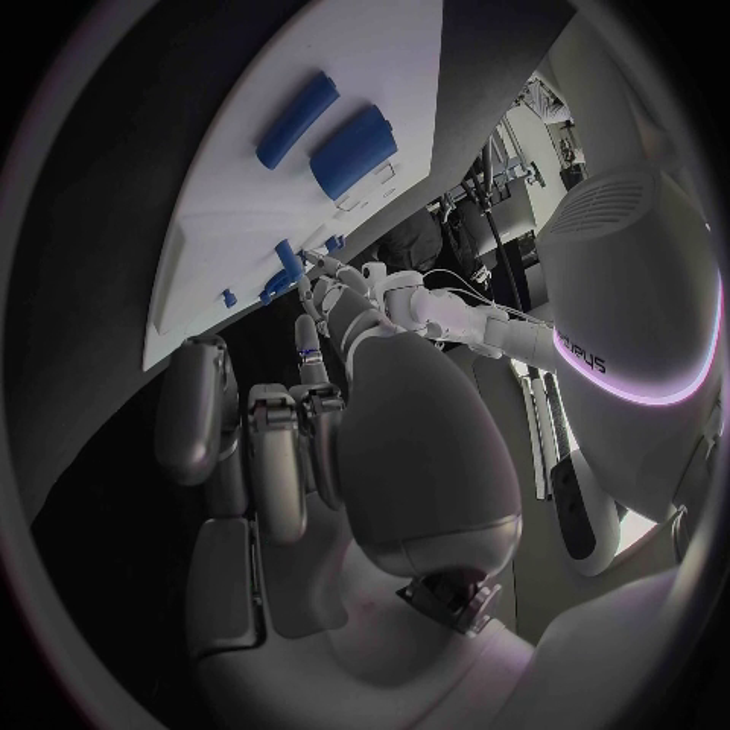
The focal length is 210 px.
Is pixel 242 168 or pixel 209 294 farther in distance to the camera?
pixel 209 294

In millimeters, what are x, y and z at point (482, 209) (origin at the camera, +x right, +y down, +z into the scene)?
(535, -540, 691)

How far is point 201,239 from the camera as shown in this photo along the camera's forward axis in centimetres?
9.7

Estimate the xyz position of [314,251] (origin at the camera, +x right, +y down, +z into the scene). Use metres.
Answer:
(-0.074, -0.149, 0.311)

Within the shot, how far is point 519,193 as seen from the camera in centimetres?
108.0

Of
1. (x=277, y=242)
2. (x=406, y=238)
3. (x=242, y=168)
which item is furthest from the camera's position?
(x=406, y=238)

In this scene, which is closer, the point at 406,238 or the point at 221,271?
the point at 221,271

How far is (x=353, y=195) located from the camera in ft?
0.604

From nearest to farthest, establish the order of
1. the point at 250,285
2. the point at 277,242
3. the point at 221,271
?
the point at 221,271 < the point at 277,242 < the point at 250,285

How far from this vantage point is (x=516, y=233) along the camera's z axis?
46.06 inches

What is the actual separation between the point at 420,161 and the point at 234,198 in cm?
26.5

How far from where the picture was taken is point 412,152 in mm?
198

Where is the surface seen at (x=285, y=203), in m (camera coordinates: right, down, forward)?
(-0.067, -0.118, 0.156)

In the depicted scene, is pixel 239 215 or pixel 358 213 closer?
pixel 239 215

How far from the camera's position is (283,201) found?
0.151 metres

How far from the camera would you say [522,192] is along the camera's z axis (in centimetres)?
106.8

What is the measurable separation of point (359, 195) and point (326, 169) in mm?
88

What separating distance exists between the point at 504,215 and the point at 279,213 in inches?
68.80

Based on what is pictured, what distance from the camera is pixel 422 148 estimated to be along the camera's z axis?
0.650 feet

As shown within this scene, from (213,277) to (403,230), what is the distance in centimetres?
144.6

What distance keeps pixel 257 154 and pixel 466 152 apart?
0.425 metres

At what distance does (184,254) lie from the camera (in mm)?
93

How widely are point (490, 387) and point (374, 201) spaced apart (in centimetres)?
240.5
